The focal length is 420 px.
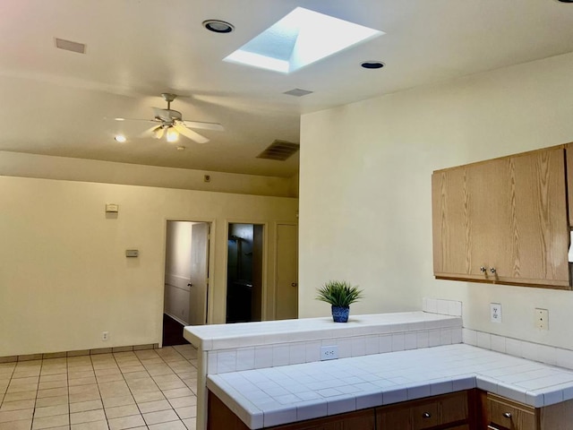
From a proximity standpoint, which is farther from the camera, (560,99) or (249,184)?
(249,184)

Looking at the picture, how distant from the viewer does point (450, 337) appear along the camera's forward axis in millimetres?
2877

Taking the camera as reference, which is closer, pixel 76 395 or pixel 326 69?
pixel 326 69

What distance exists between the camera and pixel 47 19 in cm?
252

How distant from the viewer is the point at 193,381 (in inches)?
190

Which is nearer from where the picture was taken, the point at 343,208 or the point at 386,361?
the point at 386,361

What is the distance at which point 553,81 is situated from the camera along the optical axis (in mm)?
2508

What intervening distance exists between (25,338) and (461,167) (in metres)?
5.70

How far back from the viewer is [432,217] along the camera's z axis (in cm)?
271

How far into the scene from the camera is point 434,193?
8.87 ft

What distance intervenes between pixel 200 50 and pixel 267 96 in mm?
1120

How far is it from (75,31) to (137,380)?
3762mm

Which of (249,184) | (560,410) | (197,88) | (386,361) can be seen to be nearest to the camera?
(560,410)

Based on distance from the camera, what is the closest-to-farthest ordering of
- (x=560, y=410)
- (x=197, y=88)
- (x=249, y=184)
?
(x=560, y=410)
(x=197, y=88)
(x=249, y=184)

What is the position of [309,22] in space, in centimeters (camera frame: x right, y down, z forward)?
(17, -142, 310)

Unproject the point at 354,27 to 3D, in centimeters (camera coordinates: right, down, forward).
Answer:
(44, -120, 269)

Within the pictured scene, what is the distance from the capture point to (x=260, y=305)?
730 centimetres

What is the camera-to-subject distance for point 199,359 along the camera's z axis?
7.00 feet

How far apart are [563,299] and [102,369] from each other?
5.01 metres

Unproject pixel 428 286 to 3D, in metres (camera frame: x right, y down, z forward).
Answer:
(1.07, 0.54, 3.16)

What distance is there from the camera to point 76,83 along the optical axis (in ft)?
12.3

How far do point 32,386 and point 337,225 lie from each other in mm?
3740

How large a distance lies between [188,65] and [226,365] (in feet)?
7.40
